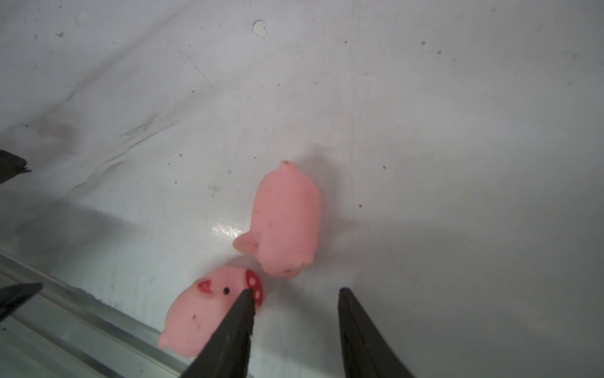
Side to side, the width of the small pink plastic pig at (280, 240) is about 3cm.
